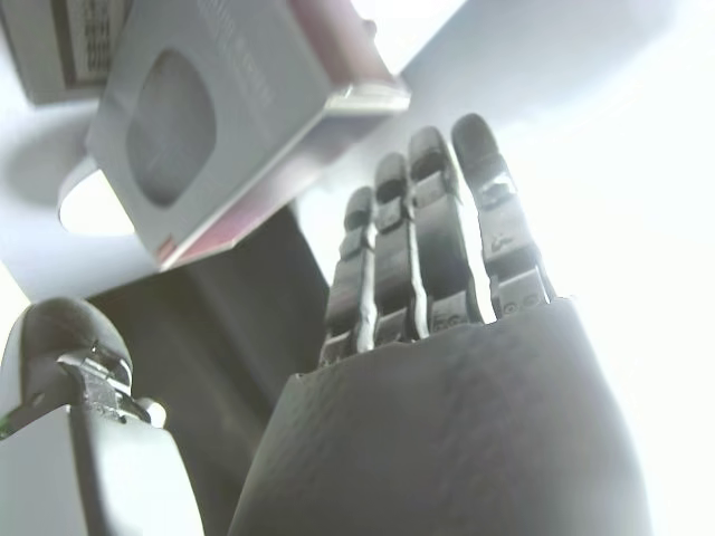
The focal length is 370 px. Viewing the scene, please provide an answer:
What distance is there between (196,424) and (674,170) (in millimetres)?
1038

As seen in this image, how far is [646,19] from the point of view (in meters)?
0.284

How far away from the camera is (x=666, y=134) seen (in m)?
0.323

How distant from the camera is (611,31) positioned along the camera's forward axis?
0.985 feet

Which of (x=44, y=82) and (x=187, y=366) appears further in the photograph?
(x=187, y=366)

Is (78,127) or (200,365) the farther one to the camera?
(200,365)

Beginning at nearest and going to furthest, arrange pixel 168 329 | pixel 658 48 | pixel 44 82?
pixel 44 82 → pixel 658 48 → pixel 168 329

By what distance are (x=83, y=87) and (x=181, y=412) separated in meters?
0.956

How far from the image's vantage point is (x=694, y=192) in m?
0.335

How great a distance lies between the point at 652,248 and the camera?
0.374 metres

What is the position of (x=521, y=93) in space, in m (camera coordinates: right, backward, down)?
(0.137, -0.364, -0.190)

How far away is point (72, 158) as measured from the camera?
249mm

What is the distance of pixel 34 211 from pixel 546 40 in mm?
458

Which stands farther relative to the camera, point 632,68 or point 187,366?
point 187,366

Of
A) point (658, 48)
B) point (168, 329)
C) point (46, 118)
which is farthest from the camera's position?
point (168, 329)

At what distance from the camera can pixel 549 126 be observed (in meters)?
0.369

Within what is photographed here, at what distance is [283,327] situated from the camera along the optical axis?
861 millimetres

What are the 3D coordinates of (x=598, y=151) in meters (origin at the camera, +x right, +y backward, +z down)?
(0.211, -0.360, -0.131)

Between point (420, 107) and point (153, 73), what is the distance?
35.5cm

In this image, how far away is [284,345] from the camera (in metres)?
0.866

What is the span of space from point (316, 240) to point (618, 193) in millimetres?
457

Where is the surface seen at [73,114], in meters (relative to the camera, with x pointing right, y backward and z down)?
(-0.180, -0.210, -0.100)

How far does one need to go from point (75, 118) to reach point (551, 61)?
0.374 m
